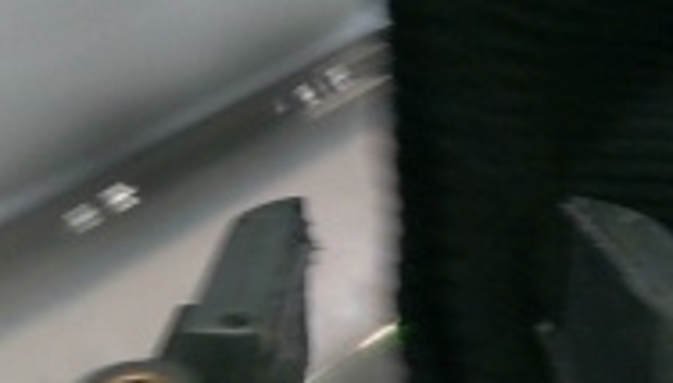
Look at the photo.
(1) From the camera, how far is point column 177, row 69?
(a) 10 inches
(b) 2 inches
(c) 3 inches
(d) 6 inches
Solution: (d) 6 inches
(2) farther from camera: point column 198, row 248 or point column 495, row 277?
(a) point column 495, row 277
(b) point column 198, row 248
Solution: (b) point column 198, row 248
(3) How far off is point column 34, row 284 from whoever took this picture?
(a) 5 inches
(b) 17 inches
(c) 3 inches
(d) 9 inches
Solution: (a) 5 inches
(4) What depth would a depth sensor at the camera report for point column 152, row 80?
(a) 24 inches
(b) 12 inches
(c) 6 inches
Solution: (c) 6 inches
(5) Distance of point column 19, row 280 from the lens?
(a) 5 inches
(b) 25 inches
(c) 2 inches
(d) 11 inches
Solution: (a) 5 inches
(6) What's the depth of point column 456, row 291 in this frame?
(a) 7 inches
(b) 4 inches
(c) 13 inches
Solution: (b) 4 inches
